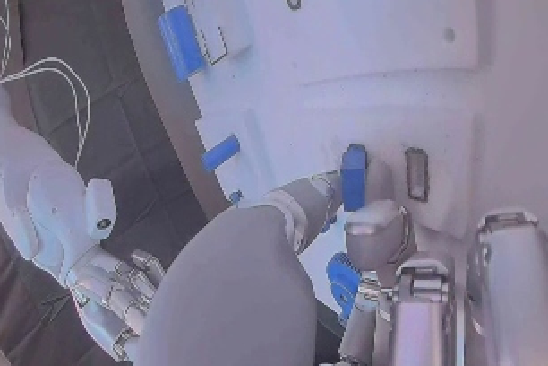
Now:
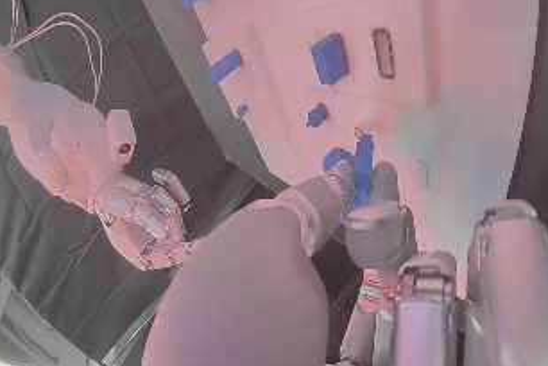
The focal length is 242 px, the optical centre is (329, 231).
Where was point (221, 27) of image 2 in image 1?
[218, 109]
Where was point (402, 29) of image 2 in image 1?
[444, 153]
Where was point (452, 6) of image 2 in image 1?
[503, 133]
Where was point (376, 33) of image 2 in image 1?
[410, 152]
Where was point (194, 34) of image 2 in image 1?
[188, 110]
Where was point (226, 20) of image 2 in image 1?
[224, 102]
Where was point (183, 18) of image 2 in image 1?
[177, 89]
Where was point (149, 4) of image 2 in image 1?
[144, 66]
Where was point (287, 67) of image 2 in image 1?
[292, 165]
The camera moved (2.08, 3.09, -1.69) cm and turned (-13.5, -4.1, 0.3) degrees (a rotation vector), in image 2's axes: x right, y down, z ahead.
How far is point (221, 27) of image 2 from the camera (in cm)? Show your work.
In image 1: (218, 109)
Lens distortion: too large to triangulate
Estimated depth ≈ 24.0 cm
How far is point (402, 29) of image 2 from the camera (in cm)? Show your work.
In image 1: (444, 153)
Lens distortion: too large to triangulate
Estimated depth ≈ 10.2 cm
